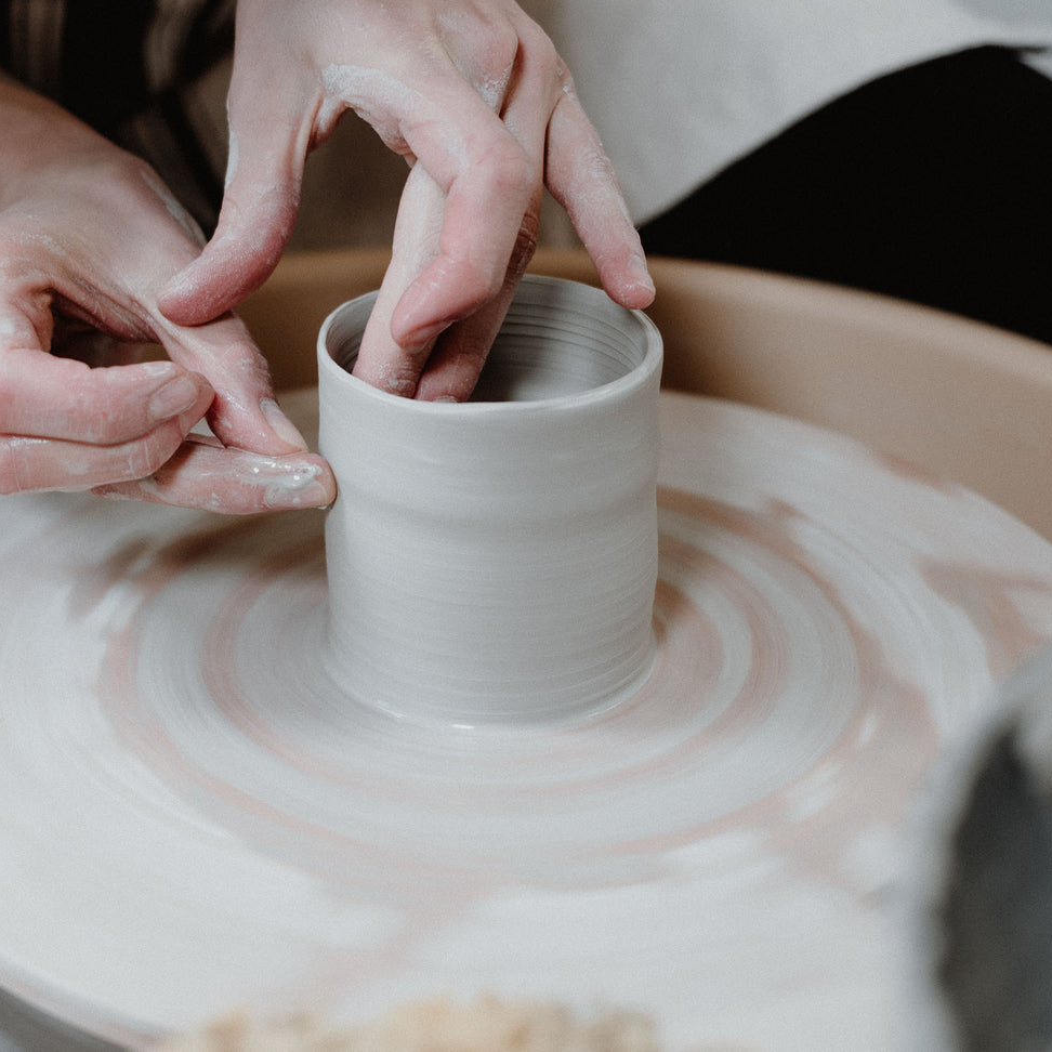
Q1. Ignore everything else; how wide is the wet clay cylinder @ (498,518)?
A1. ~8.5 centimeters

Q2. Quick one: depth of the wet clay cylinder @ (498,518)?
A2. ~50.2 centimeters

